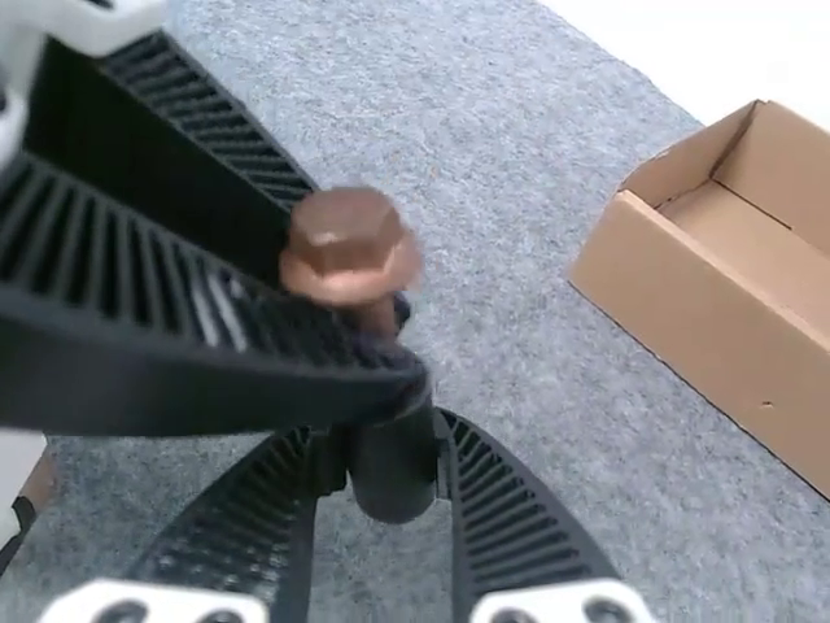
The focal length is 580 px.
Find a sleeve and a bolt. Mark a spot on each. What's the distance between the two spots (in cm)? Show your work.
Sleeve: at (389, 484), depth ≈ 12.2 cm
Bolt: at (352, 251), depth ≈ 8.3 cm
Difference in the image plane ≈ 4.5 cm
Depth difference = 12.2 - 8.3 = 3.9 cm
Distance = √(difference in the image plane² + depth difference²) = √(4.5² + 3.9²) = 6.0 cm
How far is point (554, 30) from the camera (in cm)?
53.9
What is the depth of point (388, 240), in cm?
8.5
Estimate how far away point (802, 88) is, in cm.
43.2
